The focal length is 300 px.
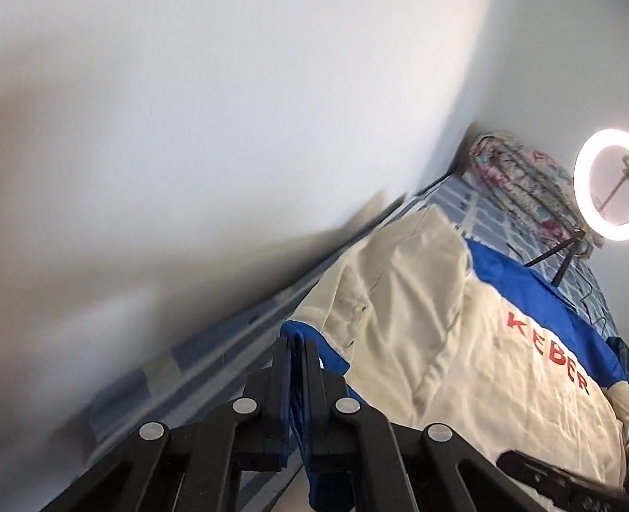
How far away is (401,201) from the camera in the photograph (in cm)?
69.6

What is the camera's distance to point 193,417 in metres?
0.190

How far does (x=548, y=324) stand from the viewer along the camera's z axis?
0.464m

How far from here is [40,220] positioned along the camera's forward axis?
90 millimetres

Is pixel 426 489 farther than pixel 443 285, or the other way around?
pixel 443 285

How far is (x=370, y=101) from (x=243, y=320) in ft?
0.845

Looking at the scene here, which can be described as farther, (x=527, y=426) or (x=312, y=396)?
(x=527, y=426)

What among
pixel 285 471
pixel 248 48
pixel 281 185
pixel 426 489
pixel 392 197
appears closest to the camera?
pixel 426 489

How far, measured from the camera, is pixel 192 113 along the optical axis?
0.438 ft

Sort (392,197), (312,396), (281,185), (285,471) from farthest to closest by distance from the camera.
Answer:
(392,197) → (281,185) → (285,471) → (312,396)

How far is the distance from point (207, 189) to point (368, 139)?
0.220 m

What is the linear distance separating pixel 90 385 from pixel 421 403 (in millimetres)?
295

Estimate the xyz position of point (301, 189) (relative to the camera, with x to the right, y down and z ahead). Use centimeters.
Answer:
(-1.2, -6.2, 27.8)

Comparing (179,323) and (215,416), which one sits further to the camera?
(179,323)

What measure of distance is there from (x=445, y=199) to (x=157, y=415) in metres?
0.933

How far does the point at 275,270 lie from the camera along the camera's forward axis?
0.332 m

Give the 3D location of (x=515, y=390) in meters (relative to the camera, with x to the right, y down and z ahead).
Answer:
(0.271, 0.171, 0.300)

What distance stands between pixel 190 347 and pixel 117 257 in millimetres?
133

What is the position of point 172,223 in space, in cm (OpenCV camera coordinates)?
(-8.7, -2.1, 16.9)

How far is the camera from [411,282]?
33.3cm

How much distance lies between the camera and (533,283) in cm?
54.9

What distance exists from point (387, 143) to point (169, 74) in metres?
0.336

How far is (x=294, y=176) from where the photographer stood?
0.253m
